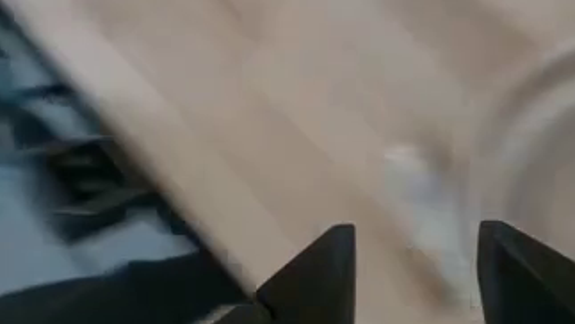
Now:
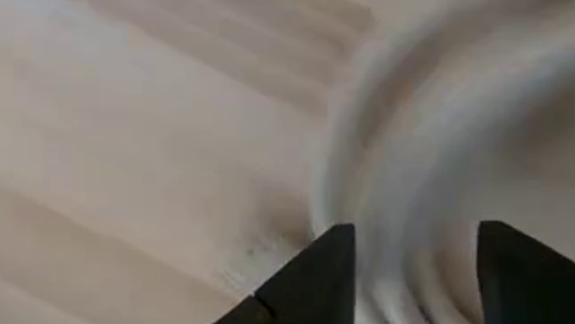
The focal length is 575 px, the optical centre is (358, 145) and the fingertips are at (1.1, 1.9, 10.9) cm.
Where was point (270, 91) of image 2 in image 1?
[456, 75]
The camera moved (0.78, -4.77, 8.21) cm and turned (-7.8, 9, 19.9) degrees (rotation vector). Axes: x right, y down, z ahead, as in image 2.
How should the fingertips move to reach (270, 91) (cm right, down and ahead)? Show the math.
In image 1: (456, 75)
Lens distortion: small
With the camera's turn undone = (456, 75) rotated by (7.8, -9, -19.9) degrees = (324, -18)
Shift in y = -18 - 91 = -109 px
Pixels from centre = -18 - 145 = -163 px
Depth = (focal length * move down - pixels from centre * move ahead) / shift = (575 * (-4.77) - (-163) * 8.21) / (-109) = (-2742.75 - (-1338.23)) / (-109) = -1404.52 / (-109) = 12.9 cm
Right of the camera = (x - centre x) * depth / focal length = (270 - 358) * 12.9 / 575 = -2.0 cm
Down from the camera = (y - centre y) * depth / focal length = (91 - 145) * 12.9 / 575 = -1.2 cm
Offset = (right, down, depth) - fingertips = (-2.0, -1.2, 12.9) - (1.1, 1.9, 10.9) = (-3.1, -3.1, 2.0) cm
Between the fingers? no
